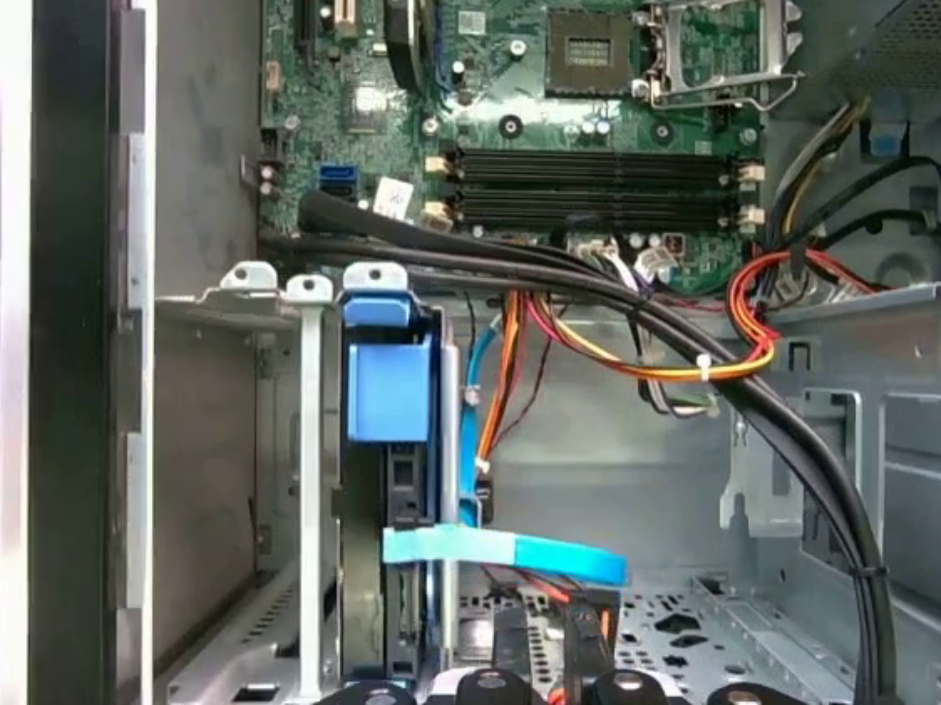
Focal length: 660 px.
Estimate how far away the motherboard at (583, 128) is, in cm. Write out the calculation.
Physical size ≈ 24.5 cm
Edge pixels: (262, 125), (763, 130)
Size in the image = √((763 − 262)² + (130 − 125)²) = 501 px
Distance = focal length × physical size ÷ size in the image = 660 × 24.5 ÷ 501 = 32.3 cm
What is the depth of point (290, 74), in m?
0.32
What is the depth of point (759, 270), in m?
0.31
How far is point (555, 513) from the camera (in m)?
0.34
